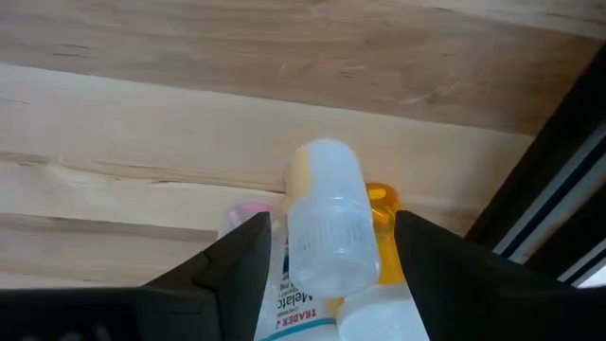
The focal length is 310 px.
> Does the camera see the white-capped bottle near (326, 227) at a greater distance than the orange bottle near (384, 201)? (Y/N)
N
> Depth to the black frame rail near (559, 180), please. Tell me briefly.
Somewhere near 135 millimeters.
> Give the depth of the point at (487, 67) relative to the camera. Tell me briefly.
Looks like 122 millimeters.
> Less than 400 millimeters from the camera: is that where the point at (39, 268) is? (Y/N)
Y
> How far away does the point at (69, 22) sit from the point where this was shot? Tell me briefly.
Somewhere near 108 millimeters.
